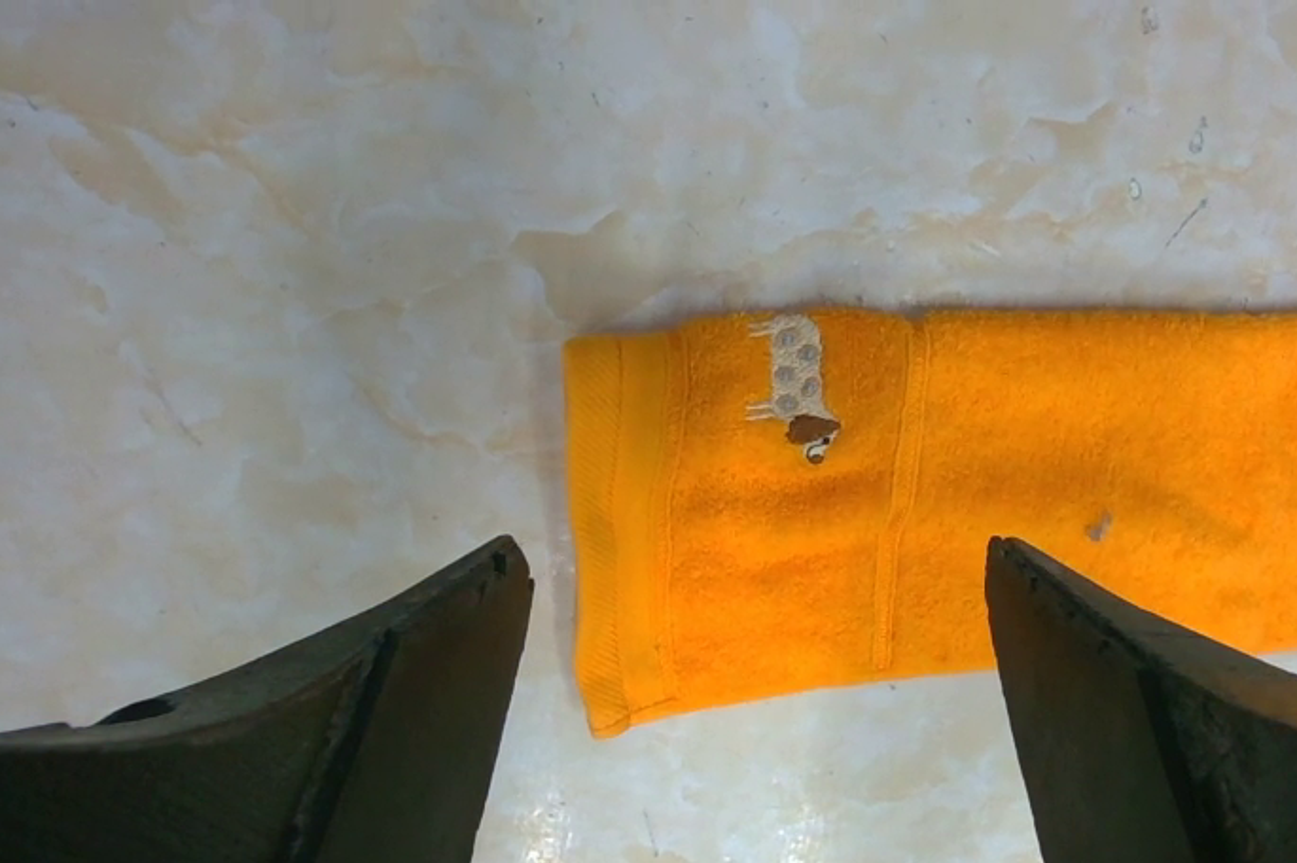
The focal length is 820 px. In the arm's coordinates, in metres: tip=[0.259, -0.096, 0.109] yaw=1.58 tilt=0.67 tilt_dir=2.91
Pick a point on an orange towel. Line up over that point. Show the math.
Orange towel: pixel (1275, 468)
Where the gripper would land: (697, 453)
Gap right in the image ≈ 0.197 m
Gap up in the image ≈ -0.013 m
Image right, in the arm's axes = (cos(yaw), sin(yaw)) = (cos(1.58), sin(1.58)) = (-0.009, 1.000)
Image up, in the arm's axes = (-sin(yaw), cos(yaw)) = (-1.000, -0.009)
Move = gap right × image right + gap up × image up = 0.197 × (-0.009, 1.000) + (-0.013) × (-1.000, -0.009) = (0.011, 0.197) m
Target = tip + move = (0.259, -0.096) + (0.011, 0.197) = (0.270, 0.101) m
Distance to move = √(0.011² + 0.197²) = 0.197 m
Lined up before moving (within 0.02 m)? 0.197 ≥ 0.02, so no
